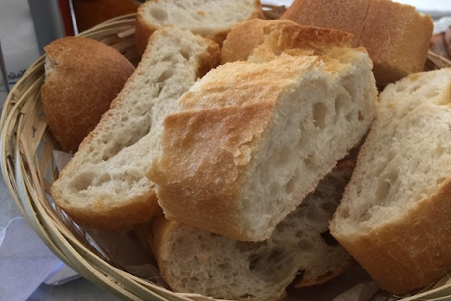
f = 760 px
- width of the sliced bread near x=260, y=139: 6.6 centimetres
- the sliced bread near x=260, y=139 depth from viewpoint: 30.5 centimetres
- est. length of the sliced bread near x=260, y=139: 10.7 centimetres
